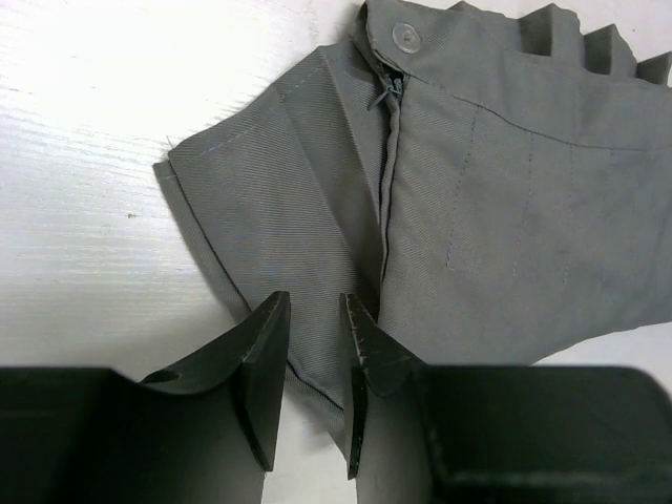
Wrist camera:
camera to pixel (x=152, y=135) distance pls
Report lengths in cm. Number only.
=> 15.7
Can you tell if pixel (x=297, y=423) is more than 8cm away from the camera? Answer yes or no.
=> Yes.
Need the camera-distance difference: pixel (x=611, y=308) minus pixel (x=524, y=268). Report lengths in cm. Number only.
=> 5.0
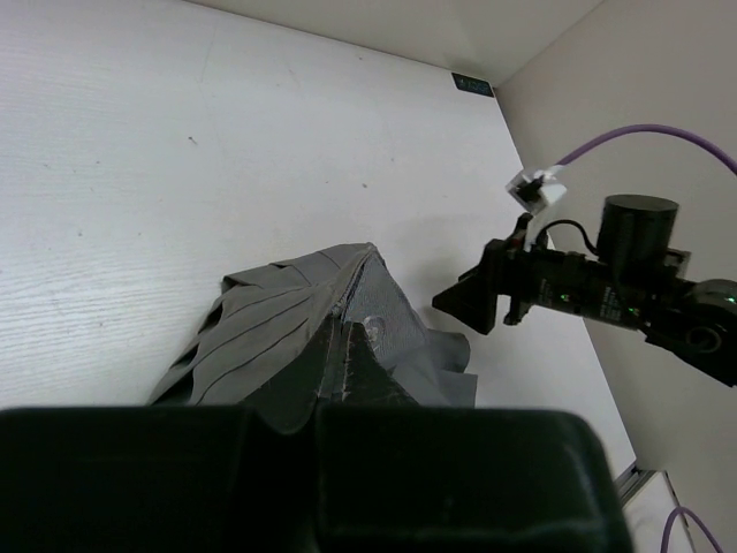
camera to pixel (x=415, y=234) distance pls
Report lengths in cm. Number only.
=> 57.6
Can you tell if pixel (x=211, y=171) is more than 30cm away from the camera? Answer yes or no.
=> Yes.
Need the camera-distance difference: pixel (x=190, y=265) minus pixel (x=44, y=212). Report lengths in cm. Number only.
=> 5.5
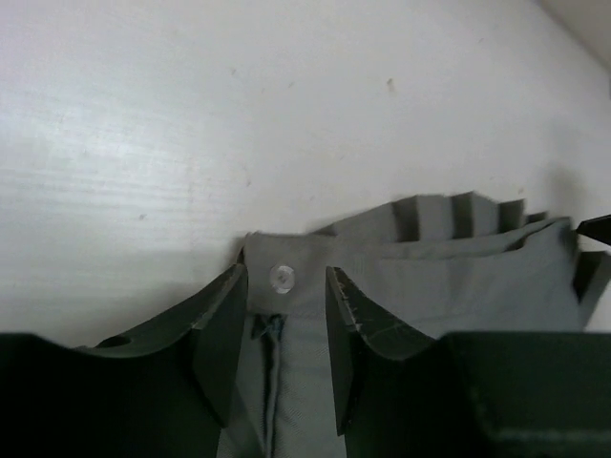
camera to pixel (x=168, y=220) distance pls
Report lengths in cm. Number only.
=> 18.0
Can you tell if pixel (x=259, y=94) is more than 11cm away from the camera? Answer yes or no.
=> Yes.
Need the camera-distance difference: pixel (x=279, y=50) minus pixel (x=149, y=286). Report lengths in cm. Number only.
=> 4.3
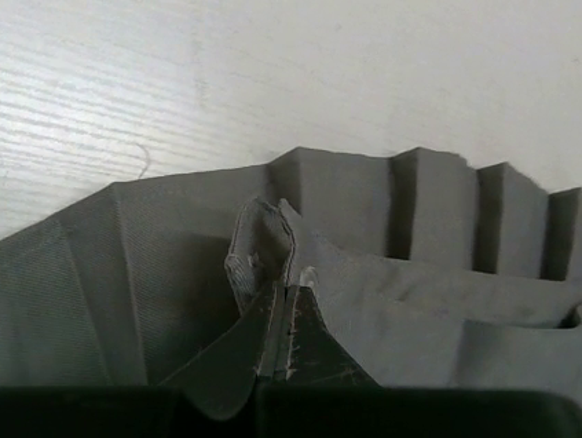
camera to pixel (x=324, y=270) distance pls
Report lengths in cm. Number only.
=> 22.8
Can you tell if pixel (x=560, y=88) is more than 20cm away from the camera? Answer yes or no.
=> Yes.
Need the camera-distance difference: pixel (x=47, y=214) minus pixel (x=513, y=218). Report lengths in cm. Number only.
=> -11.8
